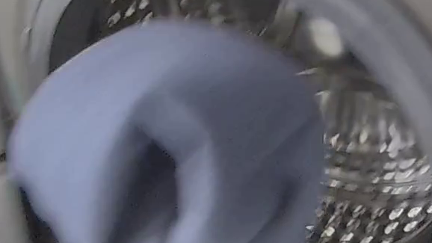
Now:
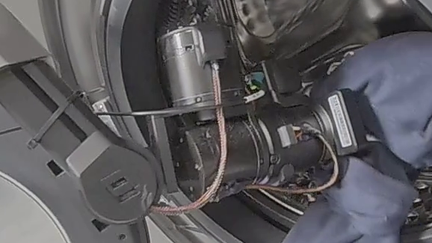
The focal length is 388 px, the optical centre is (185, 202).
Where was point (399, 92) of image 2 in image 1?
moved
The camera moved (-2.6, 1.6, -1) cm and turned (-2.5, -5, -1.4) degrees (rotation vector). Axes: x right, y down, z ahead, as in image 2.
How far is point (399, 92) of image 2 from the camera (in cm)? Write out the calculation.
In image 1: it moved, so can't triangulate
Depth by eye ≈ 26.9 cm
